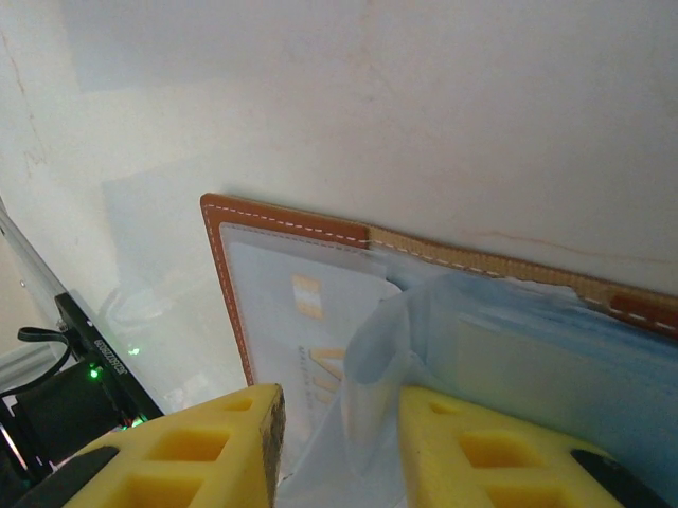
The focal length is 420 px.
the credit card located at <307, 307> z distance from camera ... 111 mm
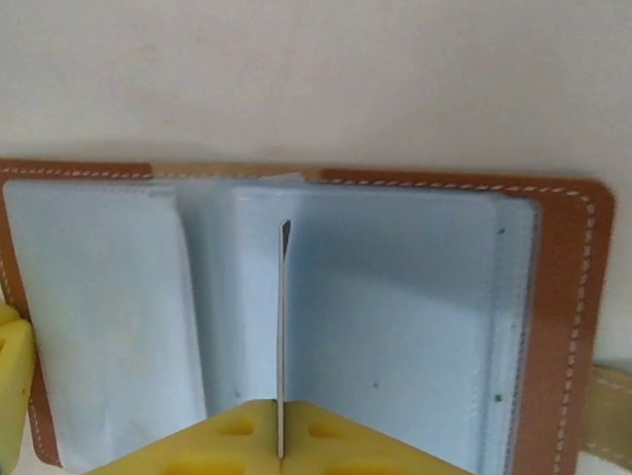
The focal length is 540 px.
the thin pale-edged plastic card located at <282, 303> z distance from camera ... 126 mm
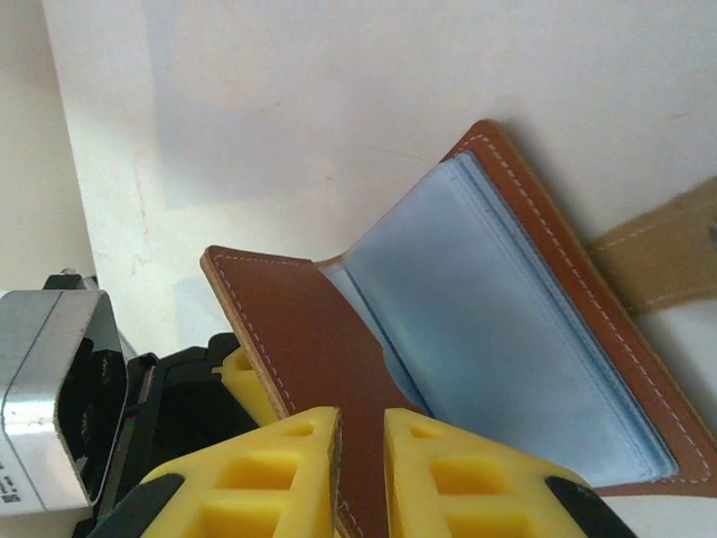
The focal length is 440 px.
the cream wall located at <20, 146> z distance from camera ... 495 mm
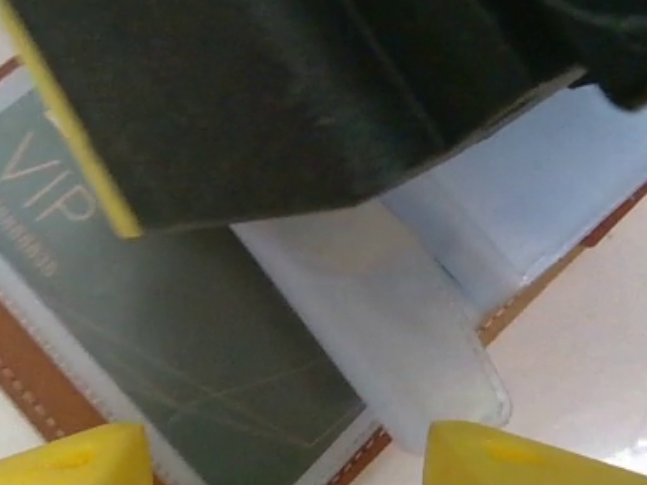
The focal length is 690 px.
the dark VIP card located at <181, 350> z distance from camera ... 130 mm
